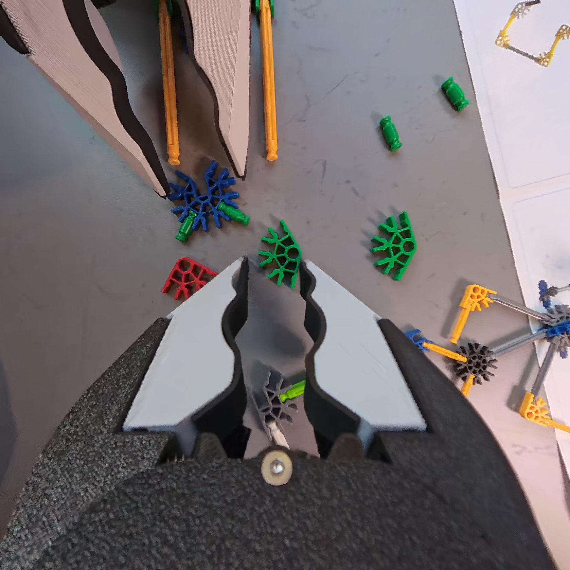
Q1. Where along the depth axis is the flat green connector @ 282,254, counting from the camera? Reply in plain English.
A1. 15.0 cm, roughly.

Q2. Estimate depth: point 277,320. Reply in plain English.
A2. 15.6 cm or so.

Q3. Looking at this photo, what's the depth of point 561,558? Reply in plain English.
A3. Looks like 16.2 cm.

